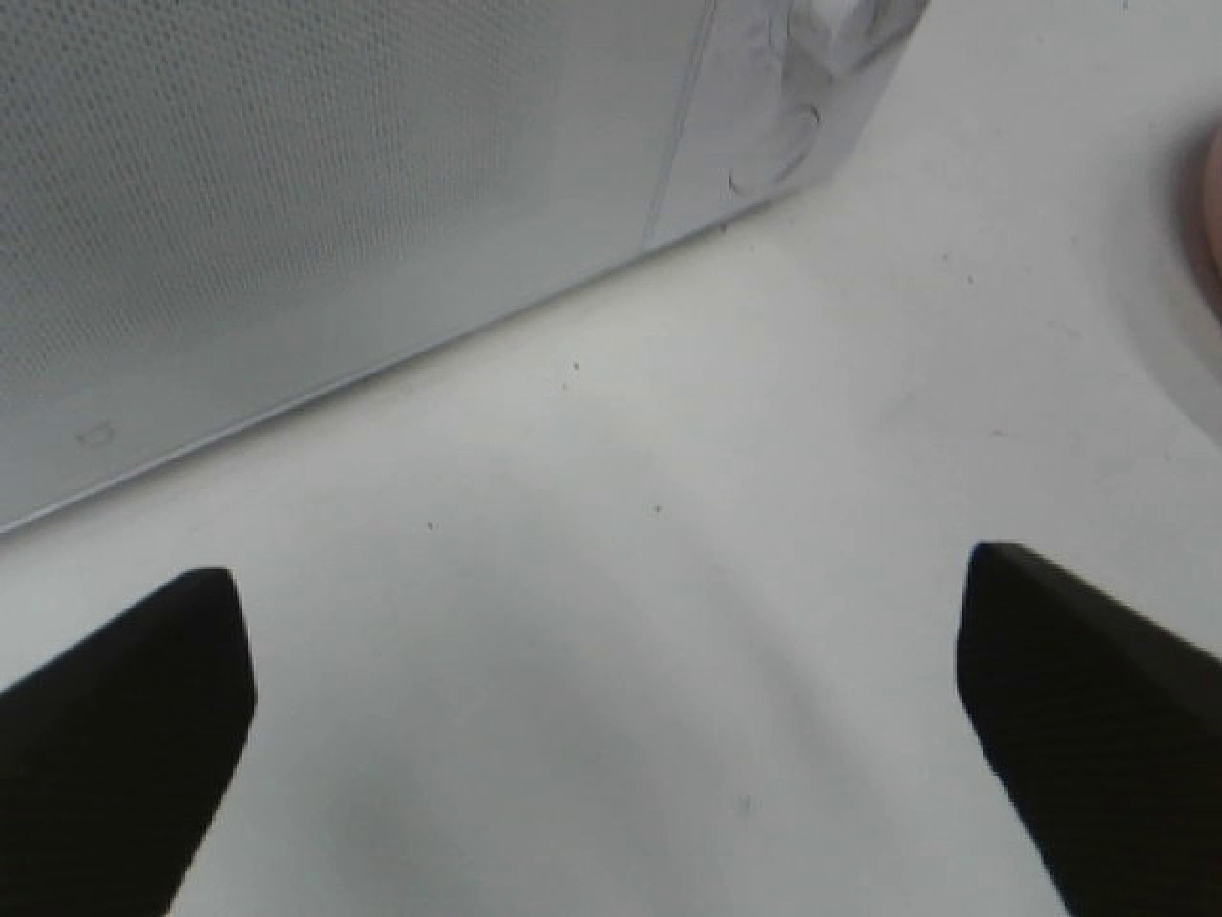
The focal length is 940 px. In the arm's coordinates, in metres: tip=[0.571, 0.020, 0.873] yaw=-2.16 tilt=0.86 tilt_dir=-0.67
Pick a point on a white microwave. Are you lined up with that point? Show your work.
White microwave: pixel (264, 199)
Spot straight below the gripper: (540, 798)
Error right in the picture ≈ -0.070 m
Error up in the picture ≈ 0.108 m
Picture right, in the arm's axes = (cos(yaw), sin(yaw)) = (cos(-2.16), sin(-2.16)) = (-0.556, -0.831)
Picture up, in the arm's axes = (-sin(yaw), cos(yaw)) = (0.831, -0.556)
Move = error right × picture right + error up × picture up = -0.070 × (-0.556, -0.831) + 0.108 × (0.831, -0.556) = (0.129, -0.002) m
New position = tip + move = (0.571, 0.020) + (0.129, -0.002) = (0.700, 0.018) m
Distance to move = √(0.129² + (-0.002)²) = 0.129 m
Lined up (within 0.02 m)? 0.129 ≥ 0.02, so no
